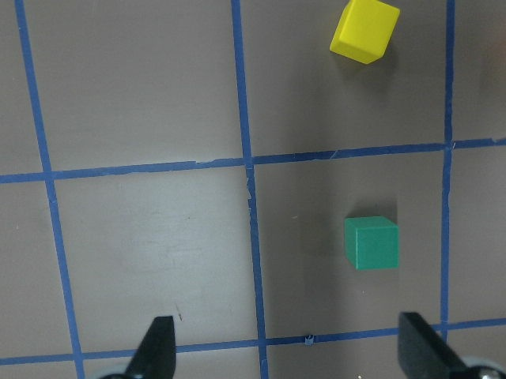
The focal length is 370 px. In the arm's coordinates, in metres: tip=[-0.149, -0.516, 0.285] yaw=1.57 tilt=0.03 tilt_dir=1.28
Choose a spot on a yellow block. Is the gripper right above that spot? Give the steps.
Yellow block: at (366, 25)
Going straight down, the gripper lands at: (260, 208)
Error right in the picture ~ 0.110 m
Error up in the picture ~ 0.197 m
Picture right, in the arm's axes = (cos(yaw), sin(yaw)) = (cos(1.57), sin(1.57)) = (0.001, 1.000)
Picture up, in the arm's axes = (-sin(yaw), cos(yaw)) = (-1.000, 0.001)
Move = error right * picture right + error up * picture up = 0.110 * (0.001, 1.000) + 0.197 * (-1.000, 0.001) = (-0.197, 0.110) m
Target = tip + move = (-0.149, -0.516) + (-0.197, 0.110) = (-0.346, -0.406) m
Length of the move = sqrt((-0.197)**2 + 0.110**2) = 0.226 m
Lined up (within 0.02 m)? 0.226 >= 0.02, so no
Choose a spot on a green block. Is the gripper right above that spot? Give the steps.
Green block: at (371, 237)
Going straight down, the gripper lands at: (260, 208)
Error right in the picture ~ 0.123 m
Error up in the picture ~ -0.027 m
Picture right, in the arm's axes = (cos(yaw), sin(yaw)) = (cos(1.57), sin(1.57)) = (0.001, 1.000)
Picture up, in the arm's axes = (-sin(yaw), cos(yaw)) = (-1.000, 0.001)
Move = error right * picture right + error up * picture up = 0.123 * (0.001, 1.000) + (-0.027) * (-1.000, 0.001) = (0.027, 0.123) m
Target = tip + move = (-0.149, -0.516) + (0.027, 0.123) = (-0.122, -0.393) m
Length of the move = sqrt(0.027**2 + 0.123**2) = 0.126 m
Lined up (within 0.02 m)? 0.126 >= 0.02, so no
